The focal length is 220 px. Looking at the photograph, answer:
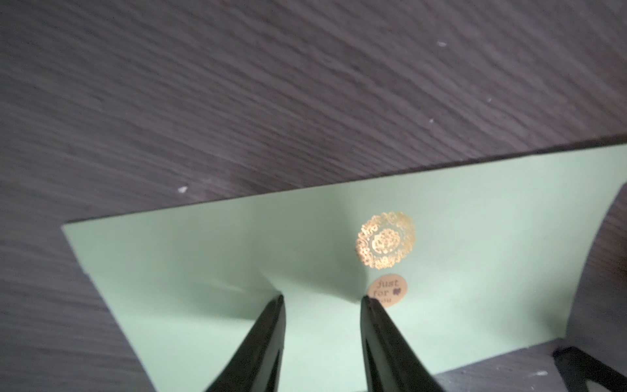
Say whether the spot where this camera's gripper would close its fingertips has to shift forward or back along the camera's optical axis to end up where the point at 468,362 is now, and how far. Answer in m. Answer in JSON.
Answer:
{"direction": "forward", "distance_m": 0.031}

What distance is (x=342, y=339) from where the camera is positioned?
0.343 feet

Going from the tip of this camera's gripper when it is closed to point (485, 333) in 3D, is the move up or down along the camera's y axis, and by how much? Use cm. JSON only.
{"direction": "down", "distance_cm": 2.3}

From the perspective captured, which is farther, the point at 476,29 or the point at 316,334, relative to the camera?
the point at 316,334

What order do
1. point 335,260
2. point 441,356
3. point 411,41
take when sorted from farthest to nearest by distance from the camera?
point 441,356 → point 335,260 → point 411,41

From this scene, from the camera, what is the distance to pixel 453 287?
103 mm

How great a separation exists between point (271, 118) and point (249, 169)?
0.02 metres

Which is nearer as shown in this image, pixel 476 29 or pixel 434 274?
pixel 476 29

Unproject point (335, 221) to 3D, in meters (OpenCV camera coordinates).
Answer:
(0.007, 0.011, 0.083)

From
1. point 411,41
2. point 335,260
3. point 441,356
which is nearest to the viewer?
point 411,41

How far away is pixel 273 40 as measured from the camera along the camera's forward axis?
5.9cm

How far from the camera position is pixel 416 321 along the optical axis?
10.8 cm

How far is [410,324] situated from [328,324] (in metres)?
0.04

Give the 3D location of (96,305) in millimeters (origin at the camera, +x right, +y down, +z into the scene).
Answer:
(-79, 39, 78)

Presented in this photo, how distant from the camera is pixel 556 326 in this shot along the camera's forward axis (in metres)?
0.13

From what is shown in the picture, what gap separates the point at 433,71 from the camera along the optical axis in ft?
0.23

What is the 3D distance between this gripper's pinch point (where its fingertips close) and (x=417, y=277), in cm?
4.7

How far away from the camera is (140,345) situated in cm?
8.8

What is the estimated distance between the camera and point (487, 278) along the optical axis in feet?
0.34

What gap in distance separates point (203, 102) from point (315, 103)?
0.03 meters

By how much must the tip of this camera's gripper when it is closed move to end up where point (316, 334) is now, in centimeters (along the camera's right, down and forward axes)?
(0.0, 1.2, 0.6)

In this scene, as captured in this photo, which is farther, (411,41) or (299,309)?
(299,309)

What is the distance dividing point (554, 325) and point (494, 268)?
0.07m

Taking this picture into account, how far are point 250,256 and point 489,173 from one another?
0.316 ft

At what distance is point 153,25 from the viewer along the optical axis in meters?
0.06

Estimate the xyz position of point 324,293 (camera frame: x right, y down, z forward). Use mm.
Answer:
(3, 41, 94)
